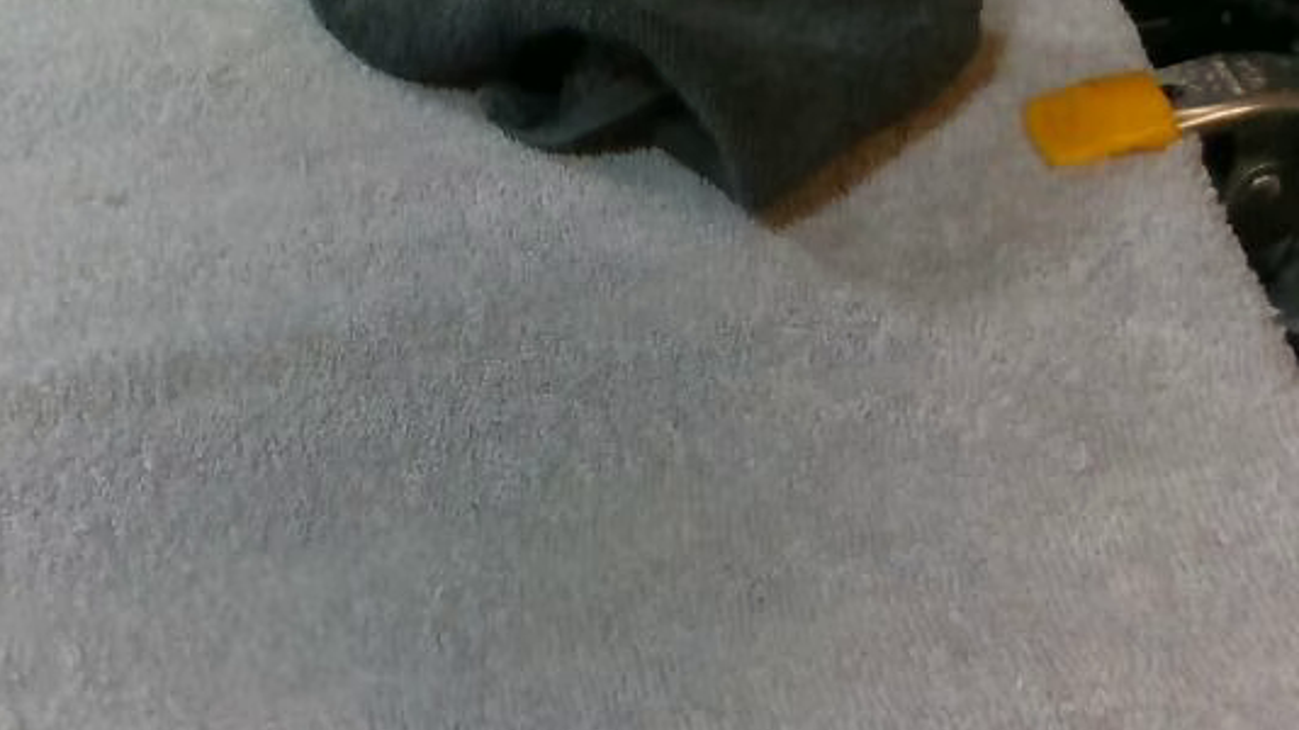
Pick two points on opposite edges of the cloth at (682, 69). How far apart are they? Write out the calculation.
Actual span ~ 17.3 cm
Endpoints: (385, 69), (959, 69)
Span in the image = 959 - 385 = 574 px
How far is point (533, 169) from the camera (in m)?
0.43
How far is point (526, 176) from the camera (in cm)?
42.5
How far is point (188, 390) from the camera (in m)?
0.40
